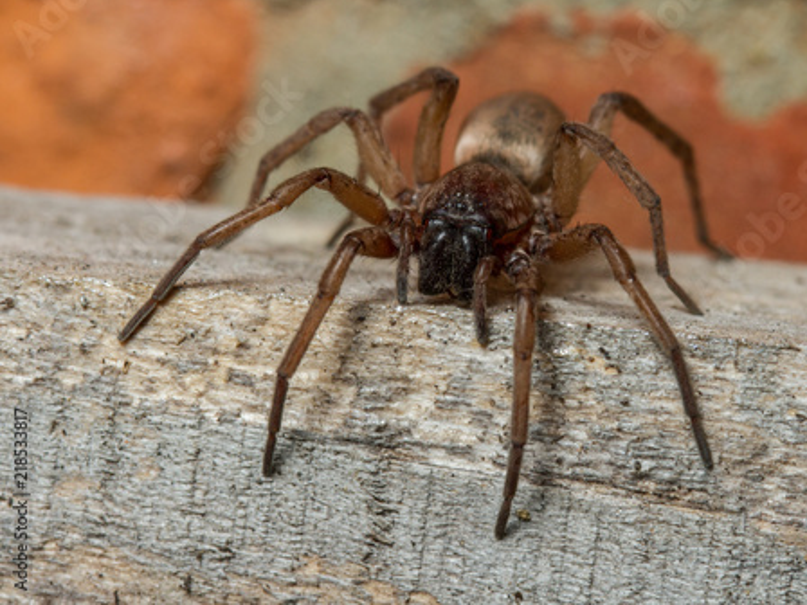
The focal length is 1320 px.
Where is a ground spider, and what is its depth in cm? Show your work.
Pixel: (471, 220)
Opposite edges: (184, 252), (703, 215)
Span in pixels = sqrt((703 - 184)^2 + (252 - 215)^2) = 520 px
True span: about 1.8 cm
Depth = focal length * true span / span in pixels = 1320 * 1.8 / 520 = 4.6 cm
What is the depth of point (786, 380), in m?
0.038
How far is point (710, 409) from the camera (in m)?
0.038
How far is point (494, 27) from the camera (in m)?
0.057
